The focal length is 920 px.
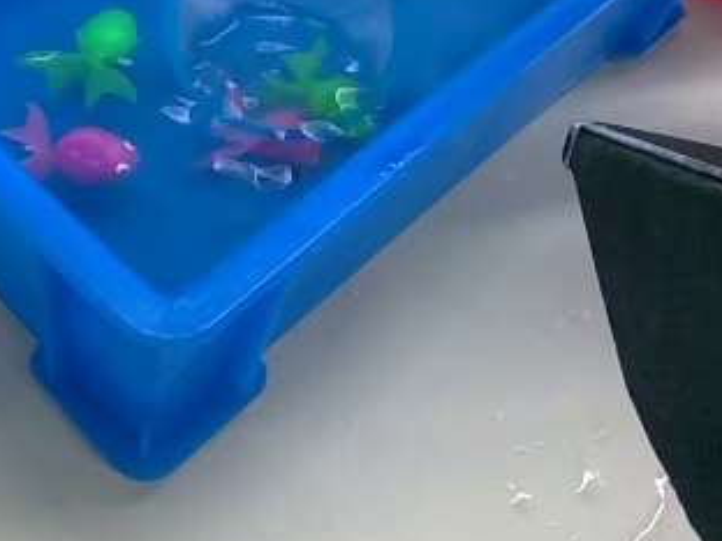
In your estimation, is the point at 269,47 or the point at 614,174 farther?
the point at 269,47

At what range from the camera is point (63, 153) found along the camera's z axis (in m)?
0.240

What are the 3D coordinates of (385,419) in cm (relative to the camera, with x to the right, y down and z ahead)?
(0.5, 3.9, 24.5)

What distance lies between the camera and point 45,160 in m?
0.241

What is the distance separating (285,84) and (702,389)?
0.676ft

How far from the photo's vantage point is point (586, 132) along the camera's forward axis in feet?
0.333

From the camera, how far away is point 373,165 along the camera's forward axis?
0.650 ft

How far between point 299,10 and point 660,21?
0.468 feet

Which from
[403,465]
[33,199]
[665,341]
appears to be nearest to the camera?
[665,341]

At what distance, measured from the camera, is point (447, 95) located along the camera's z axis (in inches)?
8.41

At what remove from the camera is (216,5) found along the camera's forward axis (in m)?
0.269

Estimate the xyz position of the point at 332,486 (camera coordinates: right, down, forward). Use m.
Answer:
(-0.008, 0.053, 0.232)

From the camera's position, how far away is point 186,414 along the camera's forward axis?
0.726ft

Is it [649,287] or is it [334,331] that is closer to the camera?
[649,287]

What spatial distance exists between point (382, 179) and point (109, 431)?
90 mm

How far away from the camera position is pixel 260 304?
19.2 centimetres

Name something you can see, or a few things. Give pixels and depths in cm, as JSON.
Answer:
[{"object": "fish", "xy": [84, 58], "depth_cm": 25.6}]

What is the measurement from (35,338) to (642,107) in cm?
22.2
